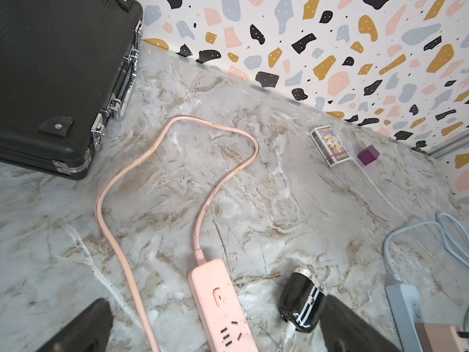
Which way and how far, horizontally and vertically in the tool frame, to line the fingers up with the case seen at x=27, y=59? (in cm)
The in-plane displacement from the gripper axis to the case seen at x=27, y=59 amounts to 20.8 cm to the left and 10.1 cm up.

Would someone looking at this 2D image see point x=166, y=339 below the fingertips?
Yes.

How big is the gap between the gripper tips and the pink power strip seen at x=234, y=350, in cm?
The gap between the jaw tips and the pink power strip seen at x=234, y=350 is about 16.8 cm.

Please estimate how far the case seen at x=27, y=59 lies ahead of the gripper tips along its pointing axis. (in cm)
The forward distance from the fingertips along the approach axis to the case seen at x=27, y=59 is 20.7 cm.

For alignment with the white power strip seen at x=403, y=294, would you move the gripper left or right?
With the gripper as reference, the white power strip seen at x=403, y=294 sits to the right.

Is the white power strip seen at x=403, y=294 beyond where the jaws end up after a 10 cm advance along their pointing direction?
yes

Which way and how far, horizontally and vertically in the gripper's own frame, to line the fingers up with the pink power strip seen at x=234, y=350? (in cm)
To line the gripper up with the pink power strip seen at x=234, y=350 in its own frame, it should move 2.0 cm to the right and 15.4 cm down.

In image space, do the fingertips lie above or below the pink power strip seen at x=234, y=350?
In the photo, the fingertips are above the pink power strip seen at x=234, y=350.

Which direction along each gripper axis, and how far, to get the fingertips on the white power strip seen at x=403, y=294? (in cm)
Using the gripper's own axes, the move from the fingertips to the white power strip seen at x=403, y=294 is 30.8 cm to the right, 21.5 cm down and 17.3 cm forward.

